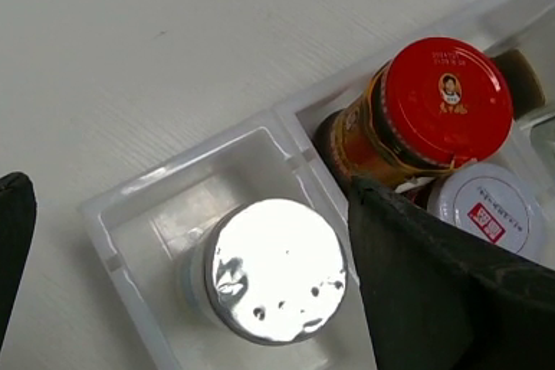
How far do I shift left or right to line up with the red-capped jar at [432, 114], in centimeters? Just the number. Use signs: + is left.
-11.0
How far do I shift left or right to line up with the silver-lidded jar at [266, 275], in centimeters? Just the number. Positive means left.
-2.8
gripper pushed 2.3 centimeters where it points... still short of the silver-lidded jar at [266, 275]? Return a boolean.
False
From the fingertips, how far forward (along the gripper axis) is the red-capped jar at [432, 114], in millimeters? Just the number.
90
